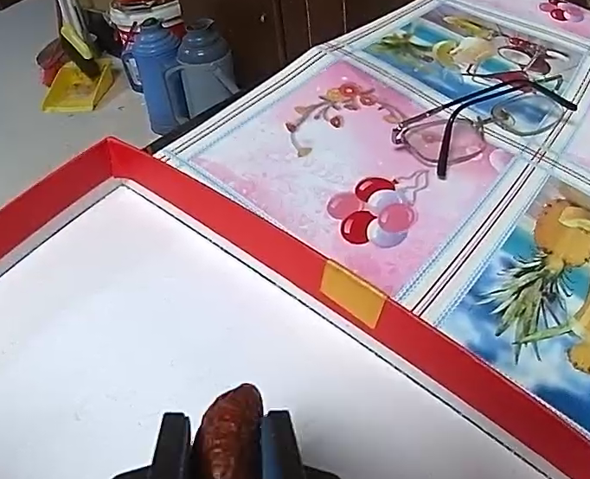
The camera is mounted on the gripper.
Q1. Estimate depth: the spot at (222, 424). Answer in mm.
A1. Somewhere near 108 millimetres.

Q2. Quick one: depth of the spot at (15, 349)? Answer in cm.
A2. It's about 18.4 centimetres away.

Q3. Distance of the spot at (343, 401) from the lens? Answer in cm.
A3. Depth: 17.1 centimetres.

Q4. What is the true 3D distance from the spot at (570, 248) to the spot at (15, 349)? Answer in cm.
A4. Roughly 24.4 centimetres.

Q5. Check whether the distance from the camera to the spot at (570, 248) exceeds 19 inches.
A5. nope

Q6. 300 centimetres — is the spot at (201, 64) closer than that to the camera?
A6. yep

